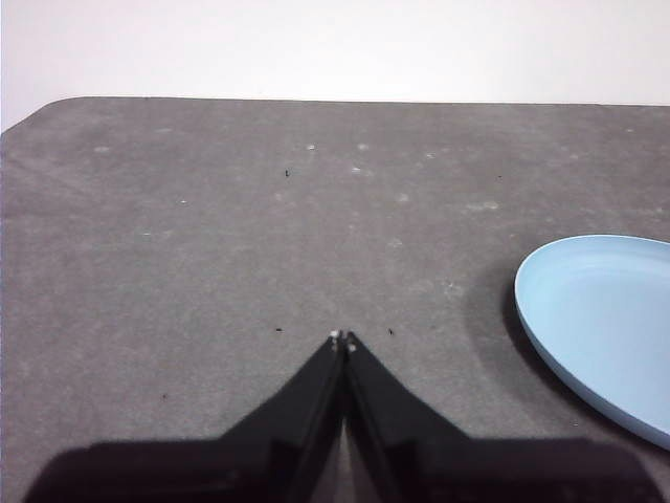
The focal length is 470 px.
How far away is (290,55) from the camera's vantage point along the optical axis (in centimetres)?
71.1

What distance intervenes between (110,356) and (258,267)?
0.392 feet

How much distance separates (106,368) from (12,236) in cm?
18.8

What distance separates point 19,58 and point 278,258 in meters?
0.58

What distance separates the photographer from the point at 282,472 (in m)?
0.06

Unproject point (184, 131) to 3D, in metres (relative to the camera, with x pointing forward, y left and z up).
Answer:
(0.602, 0.200, 0.153)

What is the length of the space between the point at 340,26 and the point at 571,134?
362mm

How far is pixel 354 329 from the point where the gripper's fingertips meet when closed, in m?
0.18

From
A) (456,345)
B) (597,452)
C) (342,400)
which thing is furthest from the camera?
(456,345)

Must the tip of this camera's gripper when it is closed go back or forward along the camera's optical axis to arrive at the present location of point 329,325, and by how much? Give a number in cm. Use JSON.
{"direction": "forward", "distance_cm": 17.9}

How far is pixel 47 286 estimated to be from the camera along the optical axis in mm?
332

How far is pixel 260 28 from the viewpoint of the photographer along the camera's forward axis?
2.260ft

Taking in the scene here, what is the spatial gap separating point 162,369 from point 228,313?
0.06 m

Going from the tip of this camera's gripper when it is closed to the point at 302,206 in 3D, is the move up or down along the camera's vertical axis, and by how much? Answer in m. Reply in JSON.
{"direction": "up", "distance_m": 0.070}

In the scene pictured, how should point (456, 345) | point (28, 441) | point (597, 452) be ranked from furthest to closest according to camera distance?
1. point (456, 345)
2. point (28, 441)
3. point (597, 452)

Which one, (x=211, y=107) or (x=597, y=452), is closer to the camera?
(x=597, y=452)

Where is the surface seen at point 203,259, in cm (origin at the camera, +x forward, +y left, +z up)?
(36.8, 10.8, -0.5)

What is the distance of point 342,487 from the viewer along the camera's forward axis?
222 mm

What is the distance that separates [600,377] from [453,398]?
91mm

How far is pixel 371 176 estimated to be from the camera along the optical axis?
0.52 meters

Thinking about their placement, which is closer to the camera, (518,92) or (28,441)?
(28,441)

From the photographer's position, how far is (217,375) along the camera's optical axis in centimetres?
27.2

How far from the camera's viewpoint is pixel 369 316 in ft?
1.05

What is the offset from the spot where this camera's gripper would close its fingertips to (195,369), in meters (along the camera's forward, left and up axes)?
(0.143, 0.085, -0.041)

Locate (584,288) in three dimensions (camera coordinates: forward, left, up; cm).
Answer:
(35.2, -17.8, -2.7)

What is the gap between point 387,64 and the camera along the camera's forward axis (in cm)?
73.3
